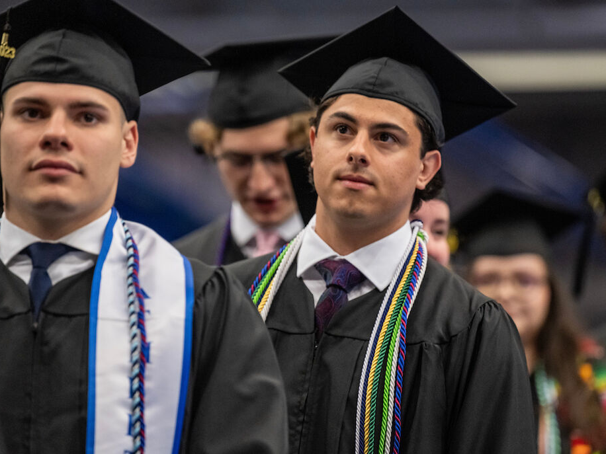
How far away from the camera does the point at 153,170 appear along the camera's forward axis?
20188 millimetres

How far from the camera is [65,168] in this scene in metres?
4.21

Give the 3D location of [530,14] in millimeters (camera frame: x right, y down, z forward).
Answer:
(2063, -1934, 16825)

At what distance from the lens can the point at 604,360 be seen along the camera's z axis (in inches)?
361

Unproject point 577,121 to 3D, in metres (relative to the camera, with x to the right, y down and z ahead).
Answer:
(3.02, -1.17, 20.41)

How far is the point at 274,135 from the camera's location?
764 centimetres

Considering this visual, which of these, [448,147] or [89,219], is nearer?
[89,219]

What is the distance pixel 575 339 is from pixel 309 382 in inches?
160

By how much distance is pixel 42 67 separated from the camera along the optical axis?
433 centimetres

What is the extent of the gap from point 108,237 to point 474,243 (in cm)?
496

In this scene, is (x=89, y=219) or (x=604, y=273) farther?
(x=604, y=273)

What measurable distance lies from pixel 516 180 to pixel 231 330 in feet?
53.4

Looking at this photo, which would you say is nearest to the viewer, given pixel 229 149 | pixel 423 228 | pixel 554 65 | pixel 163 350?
pixel 163 350

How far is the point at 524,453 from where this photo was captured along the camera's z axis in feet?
15.8

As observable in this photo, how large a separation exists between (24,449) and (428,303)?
4.59 ft

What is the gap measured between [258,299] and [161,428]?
1.15 meters

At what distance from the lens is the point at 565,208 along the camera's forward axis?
959 centimetres

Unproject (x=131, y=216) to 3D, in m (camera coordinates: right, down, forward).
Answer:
(-1.67, -0.10, 18.17)

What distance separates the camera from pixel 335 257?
524 cm

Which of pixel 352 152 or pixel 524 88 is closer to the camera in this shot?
pixel 352 152

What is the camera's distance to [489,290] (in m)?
8.87

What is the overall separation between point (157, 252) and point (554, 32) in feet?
41.6

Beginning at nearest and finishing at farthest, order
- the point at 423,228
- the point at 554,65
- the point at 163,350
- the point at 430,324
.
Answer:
1. the point at 163,350
2. the point at 430,324
3. the point at 423,228
4. the point at 554,65
